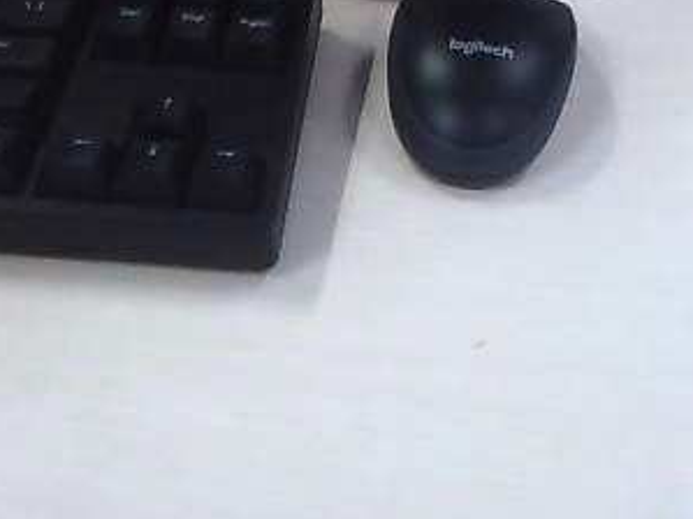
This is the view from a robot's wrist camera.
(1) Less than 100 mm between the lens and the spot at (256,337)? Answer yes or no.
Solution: No.
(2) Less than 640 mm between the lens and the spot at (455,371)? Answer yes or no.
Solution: Yes.
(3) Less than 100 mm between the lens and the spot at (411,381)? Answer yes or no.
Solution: No.
